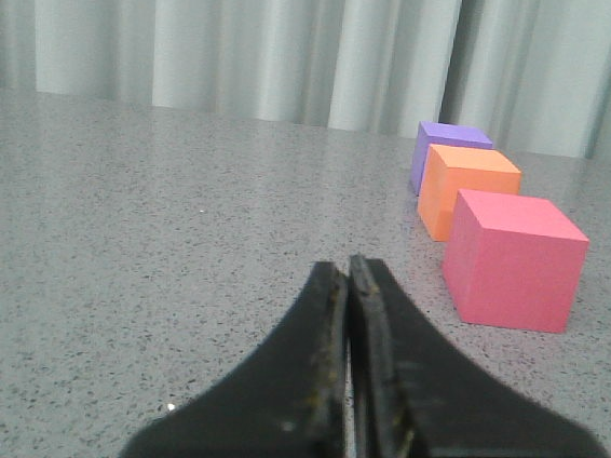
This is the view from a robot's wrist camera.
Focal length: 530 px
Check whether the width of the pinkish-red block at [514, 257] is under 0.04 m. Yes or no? no
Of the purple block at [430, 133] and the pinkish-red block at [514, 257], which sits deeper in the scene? purple block
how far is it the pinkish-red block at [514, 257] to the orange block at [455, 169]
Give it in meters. 0.110
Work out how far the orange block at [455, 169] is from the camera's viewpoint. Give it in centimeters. 39.1
